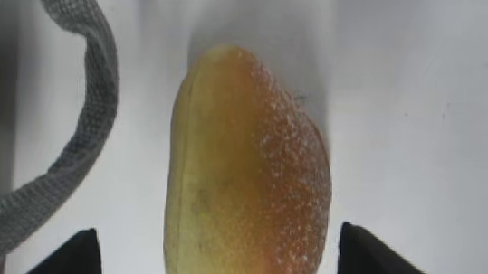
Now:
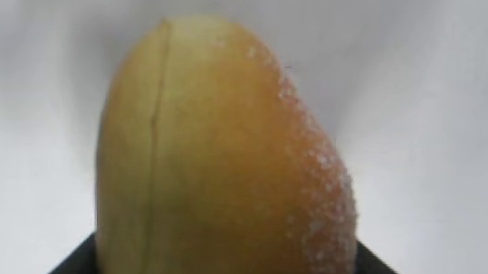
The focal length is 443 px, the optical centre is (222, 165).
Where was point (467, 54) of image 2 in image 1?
[431, 88]
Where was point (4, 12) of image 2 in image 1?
[127, 62]
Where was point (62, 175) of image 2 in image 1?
[150, 173]
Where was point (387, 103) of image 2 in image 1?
[378, 122]
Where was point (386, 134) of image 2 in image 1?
[378, 145]
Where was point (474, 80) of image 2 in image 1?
[438, 107]
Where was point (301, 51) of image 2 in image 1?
[316, 87]
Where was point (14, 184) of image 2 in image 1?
[116, 179]
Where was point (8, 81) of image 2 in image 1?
[123, 106]
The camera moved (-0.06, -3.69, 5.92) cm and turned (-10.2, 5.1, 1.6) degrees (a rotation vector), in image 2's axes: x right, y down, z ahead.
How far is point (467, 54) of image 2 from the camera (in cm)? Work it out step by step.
Same point in image 1: (431, 88)
Lens distortion: small
With the camera's turn undone = (431, 88) rotated by (10.2, -5.1, -1.6) degrees = (390, 2)
Disparity in x = 390 - 467 = -77 px
Pixels from centre = 390 - 222 = 168 px
Depth = (focal length * move right - pixels from centre * move ahead) / disparity = (443 * (-0.06) - 168 * 5.92) / (-77) = (-26.58 - 994.56) / (-77) = -1021.14 / (-77) = 13.3 cm
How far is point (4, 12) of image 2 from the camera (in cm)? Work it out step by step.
Same point in image 1: (127, 62)
Lens distortion: small
With the camera's turn undone = (127, 62) rotated by (10.2, -5.1, -1.6) degrees = (73, -26)
Disparity in x = 73 - 4 = 69 px
Pixels from centre = 73 - 222 = -149 px
Depth = (focal length * move right - pixels from centre * move ahead) / disparity = (443 * (-0.06) - (-149) * 5.92) / 69 = (-26.58 - (-882.08)) / 69 = 855.5 / 69 = 12.4 cm
